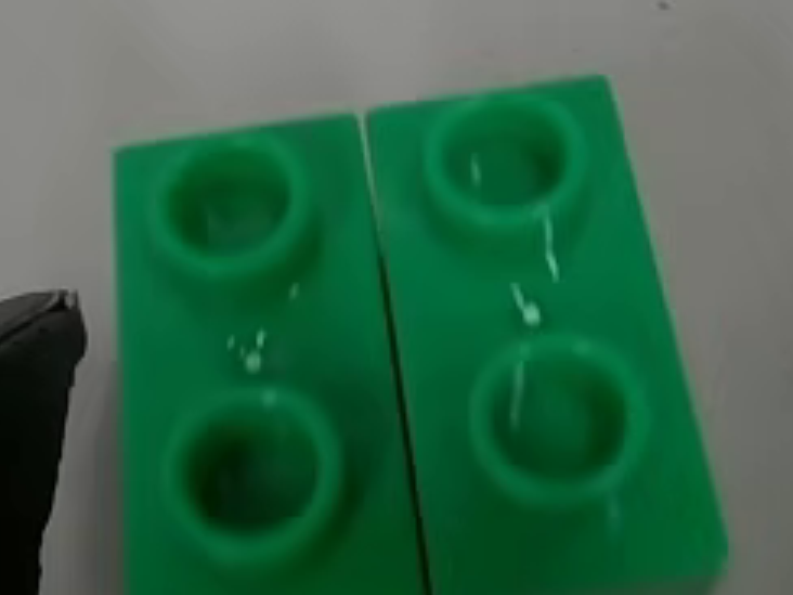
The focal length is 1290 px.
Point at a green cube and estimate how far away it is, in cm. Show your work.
Pixel: (274, 551)
Edge pixels: (123, 457), (396, 417)
Size in the image = sqrt((396 - 123)^2 + (457 - 417)^2) = 276 px
Real size: about 1.7 cm
Distance = focal length * real size / size in the image = 1290 * 1.7 / 276 = 7.9 cm
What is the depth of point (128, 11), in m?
0.136
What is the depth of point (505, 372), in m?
0.076
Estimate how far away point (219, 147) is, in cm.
8.8
